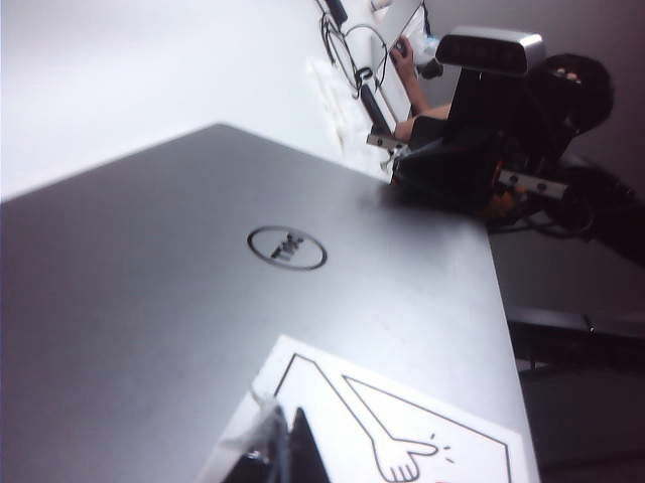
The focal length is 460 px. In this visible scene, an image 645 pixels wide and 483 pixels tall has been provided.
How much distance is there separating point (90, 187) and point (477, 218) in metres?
0.246

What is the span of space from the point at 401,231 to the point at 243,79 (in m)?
0.304

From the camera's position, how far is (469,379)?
0.166m

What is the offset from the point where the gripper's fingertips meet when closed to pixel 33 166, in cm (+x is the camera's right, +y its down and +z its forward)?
(-13.9, -7.6, 13.4)

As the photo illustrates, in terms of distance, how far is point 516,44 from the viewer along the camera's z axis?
0.985 ft

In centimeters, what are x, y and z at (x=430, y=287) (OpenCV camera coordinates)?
(4.9, 2.2, 22.3)

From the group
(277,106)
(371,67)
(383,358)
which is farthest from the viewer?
(371,67)

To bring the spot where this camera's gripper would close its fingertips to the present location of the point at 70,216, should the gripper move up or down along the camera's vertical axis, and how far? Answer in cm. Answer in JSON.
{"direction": "up", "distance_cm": 5.0}

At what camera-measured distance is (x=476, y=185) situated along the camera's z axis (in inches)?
13.01

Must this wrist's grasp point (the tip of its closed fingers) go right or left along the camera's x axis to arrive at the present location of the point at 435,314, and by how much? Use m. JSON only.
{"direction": "right", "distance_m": 0.056}

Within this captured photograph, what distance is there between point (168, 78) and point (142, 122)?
2.57 inches

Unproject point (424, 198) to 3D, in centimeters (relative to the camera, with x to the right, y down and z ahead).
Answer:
(6.8, -3.2, 33.4)

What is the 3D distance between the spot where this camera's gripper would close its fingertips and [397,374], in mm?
74

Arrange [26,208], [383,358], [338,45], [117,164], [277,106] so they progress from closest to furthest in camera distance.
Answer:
1. [383,358]
2. [26,208]
3. [117,164]
4. [277,106]
5. [338,45]

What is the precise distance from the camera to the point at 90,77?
0.941ft

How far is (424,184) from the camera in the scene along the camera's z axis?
31.7 centimetres

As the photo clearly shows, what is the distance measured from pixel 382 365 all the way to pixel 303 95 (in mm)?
547

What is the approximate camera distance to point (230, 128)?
39.9 cm

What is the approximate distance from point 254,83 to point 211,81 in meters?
0.095

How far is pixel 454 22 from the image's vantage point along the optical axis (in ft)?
5.763

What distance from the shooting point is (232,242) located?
0.219 m

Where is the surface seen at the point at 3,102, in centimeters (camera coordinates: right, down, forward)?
(-16.2, -7.0, 22.6)

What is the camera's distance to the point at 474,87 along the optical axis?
0.337 meters

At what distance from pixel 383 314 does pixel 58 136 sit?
0.656ft

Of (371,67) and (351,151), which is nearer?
(351,151)

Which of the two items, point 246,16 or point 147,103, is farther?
point 246,16

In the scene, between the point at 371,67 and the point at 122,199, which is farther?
the point at 371,67
